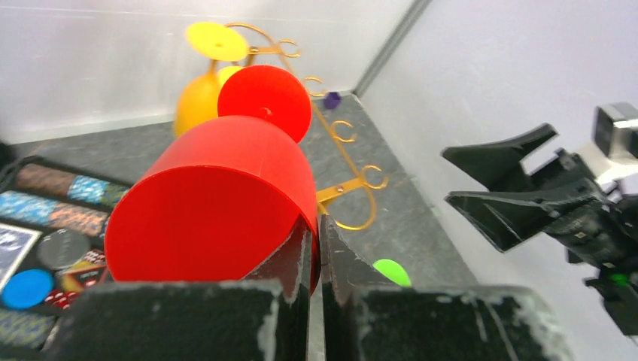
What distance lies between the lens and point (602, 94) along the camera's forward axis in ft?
1.952

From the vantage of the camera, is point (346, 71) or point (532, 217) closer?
point (532, 217)

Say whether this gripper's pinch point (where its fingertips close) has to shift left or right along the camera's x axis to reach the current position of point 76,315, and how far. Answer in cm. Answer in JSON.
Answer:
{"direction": "left", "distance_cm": 2.3}

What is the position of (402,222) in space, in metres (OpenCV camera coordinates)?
(0.206, 0.107, 0.852)

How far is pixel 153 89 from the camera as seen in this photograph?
2.176ft

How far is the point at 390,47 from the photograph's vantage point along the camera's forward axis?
92.0cm

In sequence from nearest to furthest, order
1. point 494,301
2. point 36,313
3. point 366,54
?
point 494,301
point 36,313
point 366,54

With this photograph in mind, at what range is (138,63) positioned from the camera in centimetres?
59.6

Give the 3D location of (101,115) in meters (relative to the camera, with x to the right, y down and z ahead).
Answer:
(-0.445, -0.132, 0.644)

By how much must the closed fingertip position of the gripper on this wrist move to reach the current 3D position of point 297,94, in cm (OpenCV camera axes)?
(-1.9, -8.6, 10.4)

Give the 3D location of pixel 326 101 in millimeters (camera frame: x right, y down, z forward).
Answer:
(7, -228, 931)

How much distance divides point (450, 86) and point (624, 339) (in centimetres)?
66.6

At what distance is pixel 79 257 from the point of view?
1.548 ft

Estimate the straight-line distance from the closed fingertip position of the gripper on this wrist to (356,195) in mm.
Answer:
688

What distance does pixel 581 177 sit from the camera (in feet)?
1.010

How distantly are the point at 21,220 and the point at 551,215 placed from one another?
0.673 m

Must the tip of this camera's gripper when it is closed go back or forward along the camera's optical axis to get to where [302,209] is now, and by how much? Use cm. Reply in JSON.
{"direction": "back", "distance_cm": 3.1}

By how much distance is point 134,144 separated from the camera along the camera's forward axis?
654 mm

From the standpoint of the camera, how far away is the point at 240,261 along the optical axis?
0.530ft

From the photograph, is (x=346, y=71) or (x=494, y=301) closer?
(x=494, y=301)

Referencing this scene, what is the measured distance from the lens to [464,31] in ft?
2.505

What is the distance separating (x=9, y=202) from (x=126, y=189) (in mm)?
146

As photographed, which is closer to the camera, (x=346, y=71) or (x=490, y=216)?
(x=490, y=216)

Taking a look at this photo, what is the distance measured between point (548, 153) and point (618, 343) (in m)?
0.427

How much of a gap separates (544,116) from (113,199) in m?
0.840

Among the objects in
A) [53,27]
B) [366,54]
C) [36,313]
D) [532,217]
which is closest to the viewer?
[532,217]

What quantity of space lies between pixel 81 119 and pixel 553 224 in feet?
2.541
